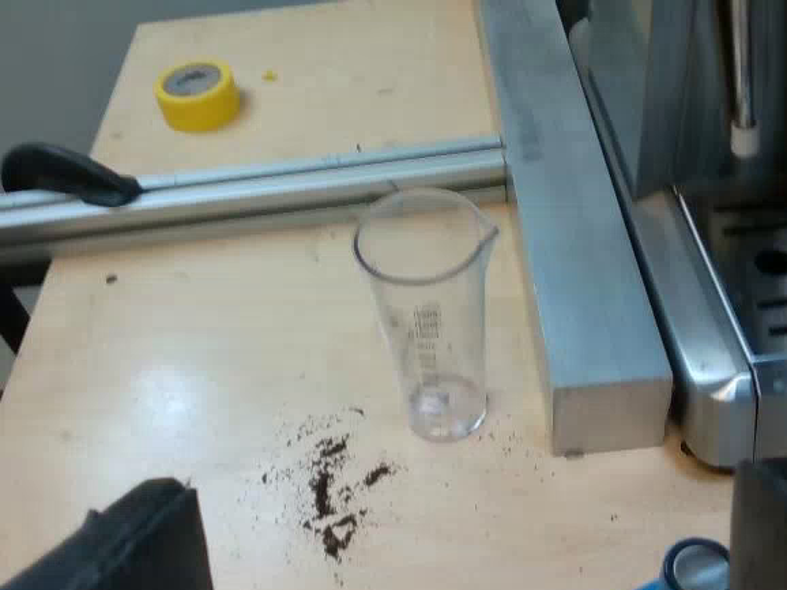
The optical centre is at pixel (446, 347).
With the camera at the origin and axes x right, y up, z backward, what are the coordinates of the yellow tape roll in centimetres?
(-17.1, 17.3, -57.3)

